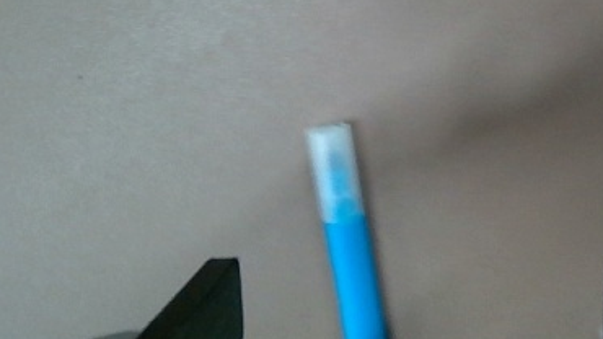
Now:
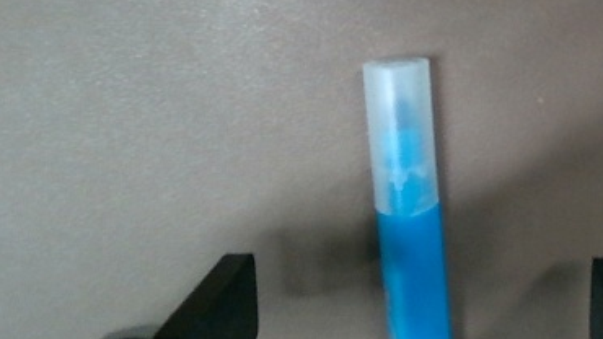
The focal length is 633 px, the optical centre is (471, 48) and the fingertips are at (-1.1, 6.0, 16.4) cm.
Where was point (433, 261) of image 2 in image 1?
[363, 256]
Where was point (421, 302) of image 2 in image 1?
[357, 284]
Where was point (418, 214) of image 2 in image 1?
[349, 222]
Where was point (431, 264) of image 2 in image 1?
[361, 258]
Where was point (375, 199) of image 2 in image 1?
[322, 215]
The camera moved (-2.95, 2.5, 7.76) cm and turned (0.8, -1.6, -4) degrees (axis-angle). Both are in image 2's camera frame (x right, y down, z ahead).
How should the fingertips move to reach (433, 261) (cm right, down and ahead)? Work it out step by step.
Match in image 1: (363, 256)
Lens distortion: small
Without the rotation = (363, 256) rotated by (-0.8, 1.6, 4) degrees = (366, 257)
Parallax in x = 366 − 433 = -67 px
Pixels from centre = 366 − 471 = -105 px
Depth = (focal length × move right − pixels from centre × move ahead) ÷ parallax = (633 × (-2.95) − (-105) × 7.76) ÷ (-67) = (-1867.35 − (-814.8)) ÷ (-67) = -1052.55 ÷ (-67) = 15.7 cm
Right of the camera = (x − centre x) × depth ÷ focal length = (433 − 471) × 15.7 ÷ 633 = -0.9 cm
Down from the camera = (y − centre y) × depth ÷ focal length = (261 − 48) × 15.7 ÷ 633 = 5.3 cm
Offset = (right, down, depth) − fingertips = (-0.9, 5.3, 15.7) − (-1.1, 6.0, 16.4) = (0.2, -0.7, -0.7) cm
Between the fingers? yes
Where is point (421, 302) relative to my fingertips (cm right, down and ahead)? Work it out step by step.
Match in image 1: (357, 284)
Lens distortion: small
Without the rotation = (357, 284) rotated by (-0.8, 1.6, 4) degrees = (358, 285)
Parallax in x = 358 − 421 = -63 px
Pixels from centre = 358 − 471 = -113 px
Depth = (focal length × move right − pixels from centre × move ahead) ÷ parallax = (633 × (-2.95) − (-113) × 7.76) ÷ (-63) = (-1867.35 − (-876.88)) ÷ (-63) = -990.47 ÷ (-63) = 15.7 cm
Right of the camera = (x − centre x) × depth ÷ focal length = (421 − 471) × 15.7 ÷ 633 = -1.2 cm
Down from the camera = (y − centre y) × depth ÷ focal length = (302 − 48) × 15.7 ÷ 633 = 6.3 cm
Offset = (right, down, depth) − fingertips = (-1.2, 6.3, 15.7) − (-1.1, 6.0, 16.4) = (-0.1, 0.3, -0.7) cm
Between the fingers? yes
